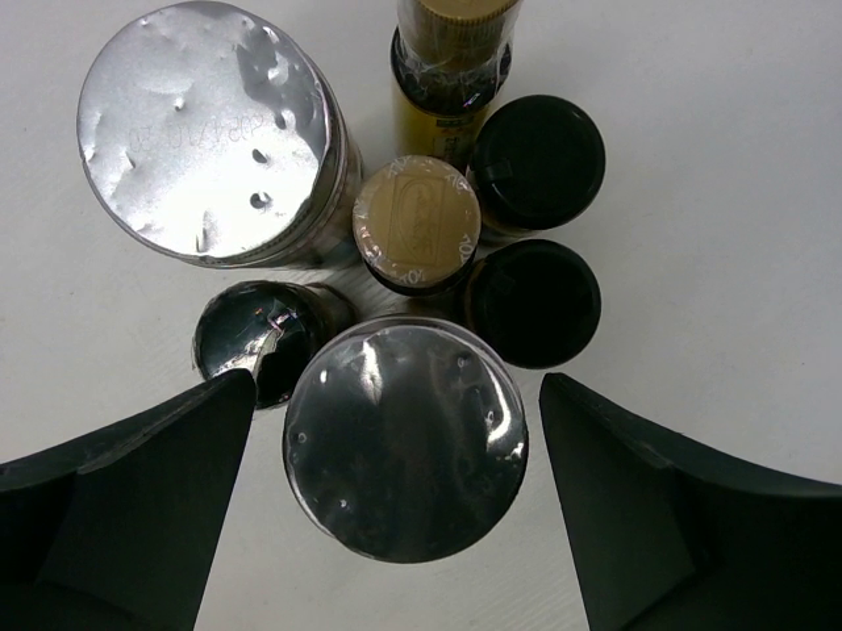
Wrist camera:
Approach-axis distance from fingertips to the black-capped jar at (536,174), please. I need it in mm.

51

Please estimate the fingertips' distance from the silver cap at (408,443). I need it in mm.

37

Checking: how far is the bottle at (451,46) from my camera right now, in mm?

120

Would you say the bottle at (451,46) is left or right of the gripper?

right

how much do we shift the wrist sideways to center the fingers on the black-capped jar at (536,174)
I need it in mm. Positive means right.

41

